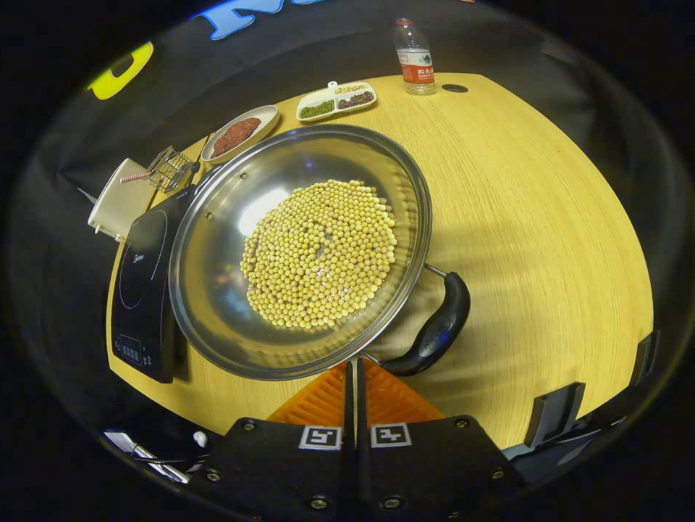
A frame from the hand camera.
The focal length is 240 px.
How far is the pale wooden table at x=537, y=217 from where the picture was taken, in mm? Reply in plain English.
Depth: 189 millimetres.
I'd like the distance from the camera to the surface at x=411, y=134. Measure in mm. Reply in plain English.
The surface at x=411, y=134 sits about 283 millimetres away.
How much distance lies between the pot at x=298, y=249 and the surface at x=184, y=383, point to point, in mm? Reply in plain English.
Estimated: 284 millimetres.
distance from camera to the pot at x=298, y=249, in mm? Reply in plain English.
Roughly 224 millimetres from the viewpoint.
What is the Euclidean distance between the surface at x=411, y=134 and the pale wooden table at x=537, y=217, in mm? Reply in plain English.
Straight line: 216 millimetres.
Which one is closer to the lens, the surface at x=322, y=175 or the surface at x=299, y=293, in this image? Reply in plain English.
Should be the surface at x=299, y=293.
